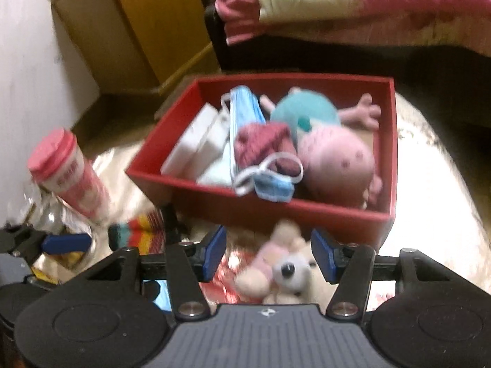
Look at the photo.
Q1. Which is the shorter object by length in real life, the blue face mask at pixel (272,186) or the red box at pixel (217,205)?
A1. blue face mask

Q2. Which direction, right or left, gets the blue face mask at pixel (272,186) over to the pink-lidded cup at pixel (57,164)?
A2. left

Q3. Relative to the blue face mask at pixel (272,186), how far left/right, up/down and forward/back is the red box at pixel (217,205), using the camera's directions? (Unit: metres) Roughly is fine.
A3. left by 0.05 / down by 0.02 / forward by 0.05

